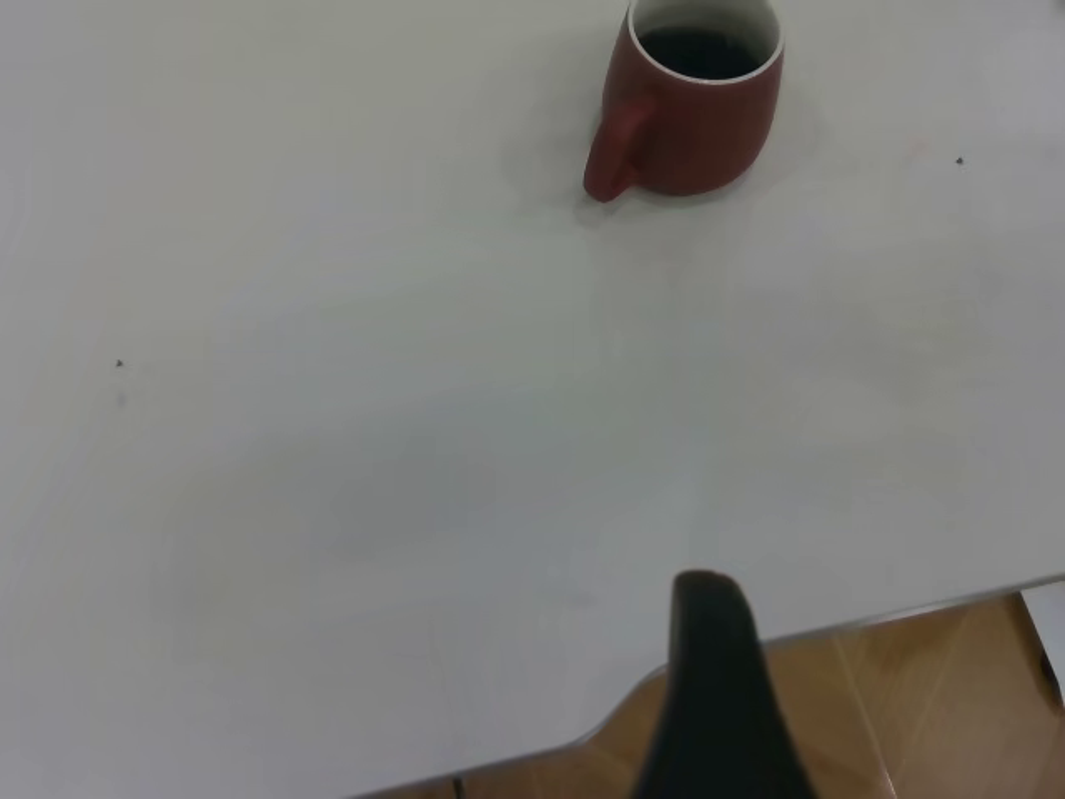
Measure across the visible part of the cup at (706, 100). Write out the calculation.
Physical size ≈ 8.9 cm
Edge pixels: (603, 100), (776, 100)
Apparent size = 776 − 603 = 173 px
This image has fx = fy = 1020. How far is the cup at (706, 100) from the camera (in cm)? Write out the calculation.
Depth = focal length × physical size ÷ apparent size = 1020 × 8.9 ÷ 173 = 52.5 cm
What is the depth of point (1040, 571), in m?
0.49
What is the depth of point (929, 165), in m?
0.59
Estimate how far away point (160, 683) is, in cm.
46.3
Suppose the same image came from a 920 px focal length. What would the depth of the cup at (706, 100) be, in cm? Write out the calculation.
Depth = focal length × physical size ÷ apparent size = 920 × 8.9 ÷ 173 = 47.3 cm
